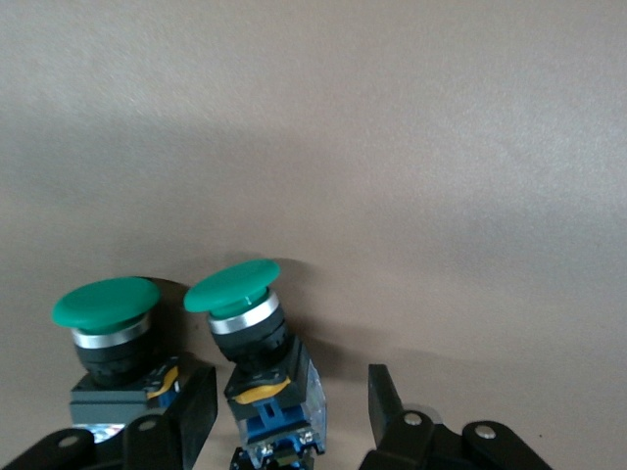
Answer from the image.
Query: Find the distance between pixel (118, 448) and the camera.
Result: About 10.8 cm
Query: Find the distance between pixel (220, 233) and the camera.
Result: About 16.3 cm
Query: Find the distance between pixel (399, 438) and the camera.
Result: About 10.2 cm
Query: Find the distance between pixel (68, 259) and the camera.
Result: About 16.9 cm
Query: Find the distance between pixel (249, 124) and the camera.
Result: About 15.2 cm
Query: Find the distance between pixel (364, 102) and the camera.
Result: About 14.8 cm
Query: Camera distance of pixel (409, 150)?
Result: About 15.1 cm
